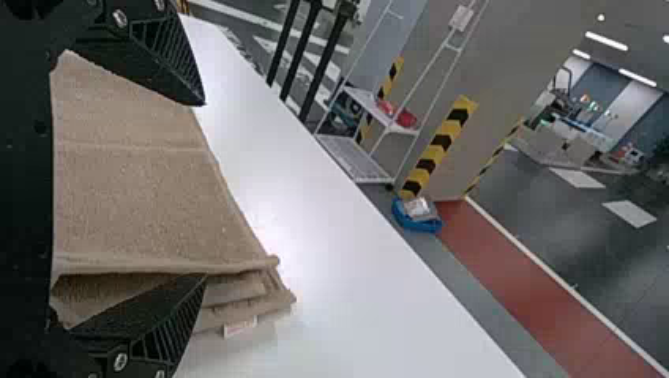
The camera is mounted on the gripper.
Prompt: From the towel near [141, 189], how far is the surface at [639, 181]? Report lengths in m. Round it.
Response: 11.86 m

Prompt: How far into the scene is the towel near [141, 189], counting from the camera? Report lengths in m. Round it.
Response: 0.31 m

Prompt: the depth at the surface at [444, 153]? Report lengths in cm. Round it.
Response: 224 cm

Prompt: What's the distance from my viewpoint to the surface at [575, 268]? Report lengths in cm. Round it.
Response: 275 cm

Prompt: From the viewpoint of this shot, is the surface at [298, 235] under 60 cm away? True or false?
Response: true

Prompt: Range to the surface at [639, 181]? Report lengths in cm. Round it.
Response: 897 cm

